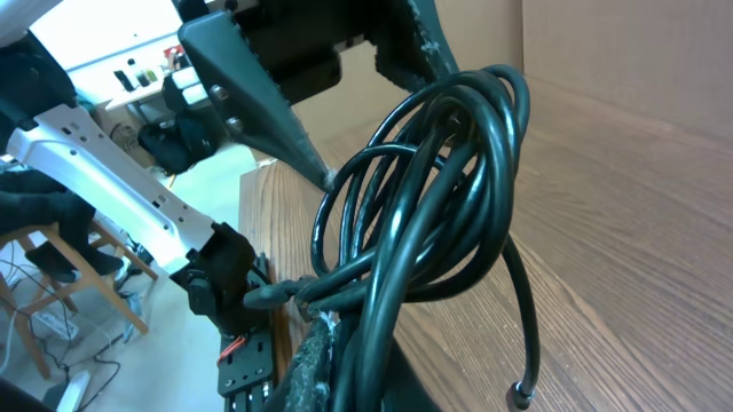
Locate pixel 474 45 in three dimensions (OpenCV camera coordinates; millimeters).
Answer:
(300, -429, 997)

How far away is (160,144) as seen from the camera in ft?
11.19

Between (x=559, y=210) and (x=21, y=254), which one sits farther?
(x=21, y=254)

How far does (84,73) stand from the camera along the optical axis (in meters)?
3.32

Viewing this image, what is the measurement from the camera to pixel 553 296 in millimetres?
437

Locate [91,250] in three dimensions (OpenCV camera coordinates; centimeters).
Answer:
(-134.9, 22.7, 182.6)

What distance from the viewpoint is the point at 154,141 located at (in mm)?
3387

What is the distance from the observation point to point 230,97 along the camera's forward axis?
0.519 ft

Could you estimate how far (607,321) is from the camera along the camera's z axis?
0.40 meters

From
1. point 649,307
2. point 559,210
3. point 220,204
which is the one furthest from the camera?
point 220,204

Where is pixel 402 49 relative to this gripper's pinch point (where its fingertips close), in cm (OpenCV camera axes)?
(2.0, -11.2, 9.0)

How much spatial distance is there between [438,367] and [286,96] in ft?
1.12

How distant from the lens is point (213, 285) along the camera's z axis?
423 millimetres

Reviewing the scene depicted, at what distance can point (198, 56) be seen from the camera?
0.452 ft

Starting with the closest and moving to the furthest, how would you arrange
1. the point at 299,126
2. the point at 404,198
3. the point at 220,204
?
the point at 404,198 → the point at 299,126 → the point at 220,204

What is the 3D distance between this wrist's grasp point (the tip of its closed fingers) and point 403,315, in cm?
40.0

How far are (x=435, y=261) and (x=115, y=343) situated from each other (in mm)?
2328

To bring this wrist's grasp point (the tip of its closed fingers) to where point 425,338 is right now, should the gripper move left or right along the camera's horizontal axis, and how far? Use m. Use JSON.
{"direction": "right", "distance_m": 0.074}

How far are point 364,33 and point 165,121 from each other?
3781 mm

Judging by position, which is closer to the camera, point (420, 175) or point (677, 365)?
point (420, 175)

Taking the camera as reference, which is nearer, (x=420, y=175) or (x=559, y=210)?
(x=420, y=175)

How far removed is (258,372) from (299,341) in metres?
0.07

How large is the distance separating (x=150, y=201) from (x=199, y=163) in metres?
3.67

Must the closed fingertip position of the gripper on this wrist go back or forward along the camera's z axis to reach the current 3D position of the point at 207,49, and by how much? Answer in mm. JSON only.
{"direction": "forward", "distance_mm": 42}

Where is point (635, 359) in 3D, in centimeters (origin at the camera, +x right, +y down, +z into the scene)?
(26.5, 15.2, 35.8)

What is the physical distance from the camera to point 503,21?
98.4 centimetres

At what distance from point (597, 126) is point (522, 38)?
0.44 m
